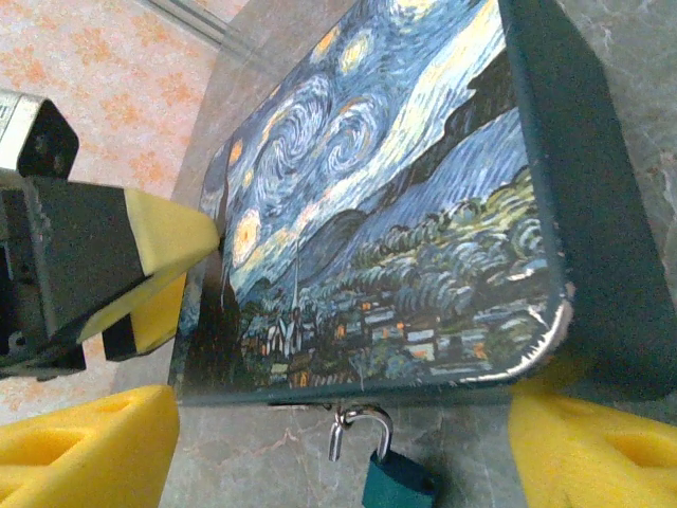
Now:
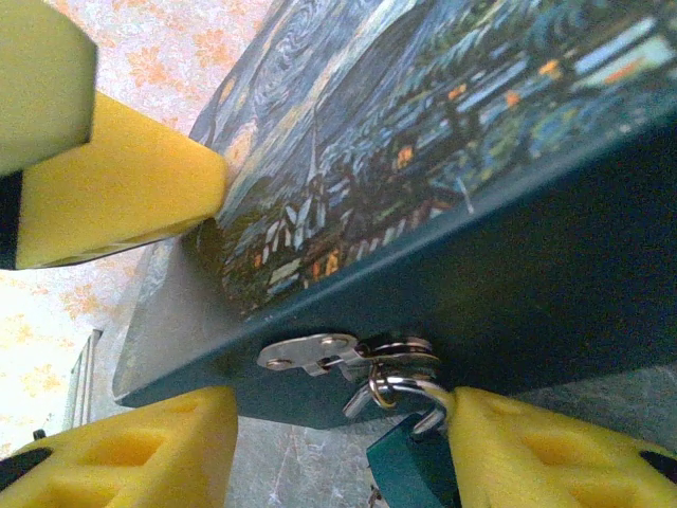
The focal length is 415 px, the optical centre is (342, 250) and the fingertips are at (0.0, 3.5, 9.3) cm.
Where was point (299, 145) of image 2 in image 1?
[288, 270]
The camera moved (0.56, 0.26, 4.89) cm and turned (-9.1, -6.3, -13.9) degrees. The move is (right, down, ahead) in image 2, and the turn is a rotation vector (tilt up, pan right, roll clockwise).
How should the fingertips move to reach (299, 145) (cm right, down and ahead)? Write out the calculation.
Same point in image 1: (288, 270)
Lens distortion: small
Without the rotation = (288, 270) rotated by (9.1, 6.3, 13.9) degrees = (338, 197)
Disparity in y = 197 - 145 = 52 px
Pixels from centre = 197 - 250 = -53 px
Depth = (focal length * move down - pixels from centre * move ahead) / disparity = (415 * 0.26 - (-53) * 4.89) / 52 = (107.9 - (-259.17)) / 52 = 367.07 / 52 = 7.1 cm
Right of the camera = (x - centre x) * depth / focal length = (299 - 342) * 7.1 / 415 = -0.7 cm
Down from the camera = (y - centre y) * depth / focal length = (145 - 250) * 7.1 / 415 = -1.8 cm
From the fingertips = (right, down, depth) - fingertips = (-0.7, -1.8, 7.1) - (0.0, 3.5, 9.3) = (-0.7, -5.3, -2.2) cm
Between the fingers? no
